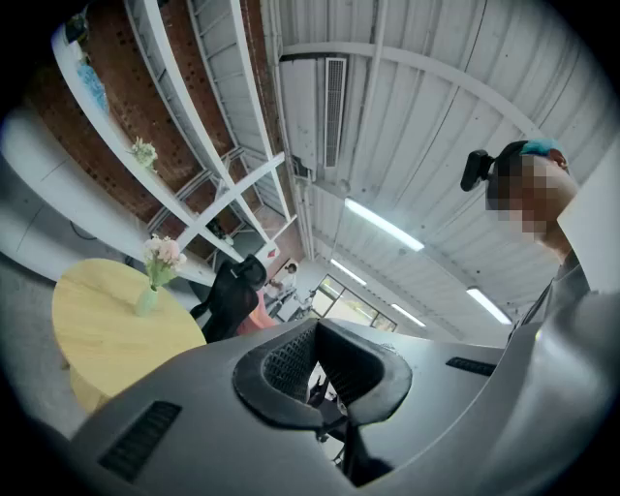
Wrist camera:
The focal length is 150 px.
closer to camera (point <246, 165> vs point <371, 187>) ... point <246, 165>
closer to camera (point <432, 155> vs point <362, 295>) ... point <432, 155>
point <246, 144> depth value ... 1.24m
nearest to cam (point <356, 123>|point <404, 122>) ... point <404, 122>
